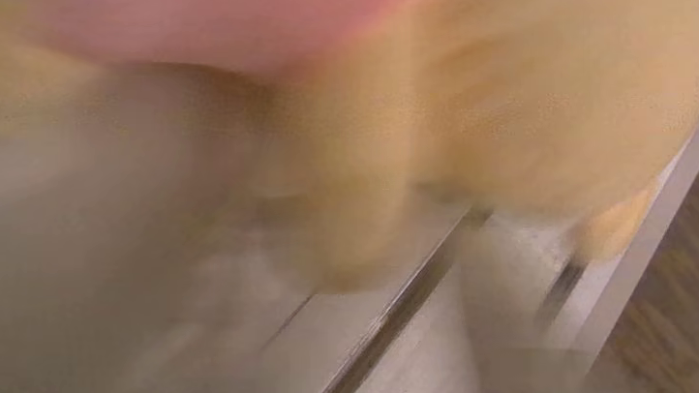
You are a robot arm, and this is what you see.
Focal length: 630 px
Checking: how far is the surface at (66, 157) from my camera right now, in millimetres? 139
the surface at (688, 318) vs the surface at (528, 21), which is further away surface at (688, 318)
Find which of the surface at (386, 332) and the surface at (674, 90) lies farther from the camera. surface at (386, 332)
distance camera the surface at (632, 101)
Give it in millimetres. 130
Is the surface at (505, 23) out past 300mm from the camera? No
